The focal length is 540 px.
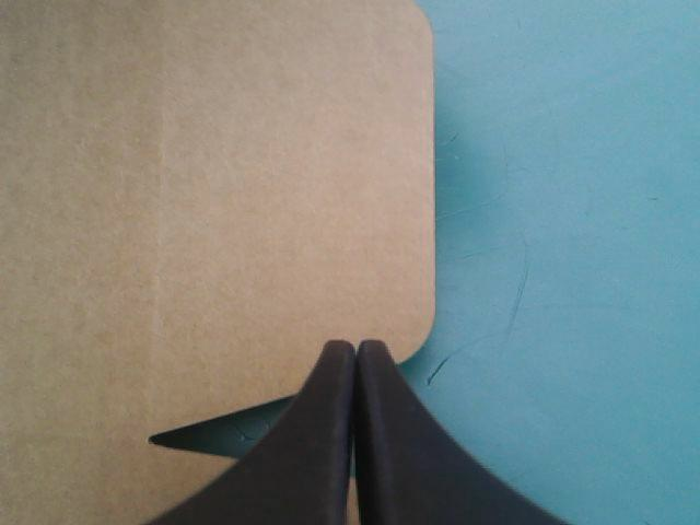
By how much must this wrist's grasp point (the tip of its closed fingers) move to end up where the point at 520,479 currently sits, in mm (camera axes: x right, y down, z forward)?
(59, 53, 69)

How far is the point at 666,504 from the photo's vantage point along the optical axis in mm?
184

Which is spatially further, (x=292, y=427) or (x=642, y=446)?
(x=642, y=446)

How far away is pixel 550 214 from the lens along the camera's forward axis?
0.742ft

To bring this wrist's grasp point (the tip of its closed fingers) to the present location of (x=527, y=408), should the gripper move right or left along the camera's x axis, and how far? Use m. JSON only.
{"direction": "right", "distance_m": 0.064}

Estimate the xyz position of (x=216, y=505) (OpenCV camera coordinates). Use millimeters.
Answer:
(-15, 30, 62)

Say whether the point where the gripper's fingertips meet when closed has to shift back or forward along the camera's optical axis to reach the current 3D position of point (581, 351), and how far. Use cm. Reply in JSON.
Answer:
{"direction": "forward", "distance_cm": 8.3}

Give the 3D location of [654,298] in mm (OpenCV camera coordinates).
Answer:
(117, 23, 210)

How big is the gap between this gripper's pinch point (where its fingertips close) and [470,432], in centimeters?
9.3

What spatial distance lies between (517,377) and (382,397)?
0.414 ft

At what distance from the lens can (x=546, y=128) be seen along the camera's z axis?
241mm

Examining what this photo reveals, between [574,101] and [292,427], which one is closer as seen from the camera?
[292,427]

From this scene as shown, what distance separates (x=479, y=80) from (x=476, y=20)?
0.035 meters

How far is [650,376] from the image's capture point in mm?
199

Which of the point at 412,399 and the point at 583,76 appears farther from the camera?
the point at 583,76

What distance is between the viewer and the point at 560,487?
187 millimetres

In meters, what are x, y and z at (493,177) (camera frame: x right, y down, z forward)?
(0.063, -0.026, 0.235)

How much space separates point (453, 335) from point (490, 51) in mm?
138

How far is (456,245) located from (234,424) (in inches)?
4.42

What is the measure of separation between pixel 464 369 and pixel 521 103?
4.86 inches

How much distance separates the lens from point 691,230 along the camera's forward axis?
217 millimetres

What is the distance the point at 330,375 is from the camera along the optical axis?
0.326 feet

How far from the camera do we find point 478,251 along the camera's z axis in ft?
0.735

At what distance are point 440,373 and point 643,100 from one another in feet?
0.497

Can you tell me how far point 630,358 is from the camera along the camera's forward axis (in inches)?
7.98
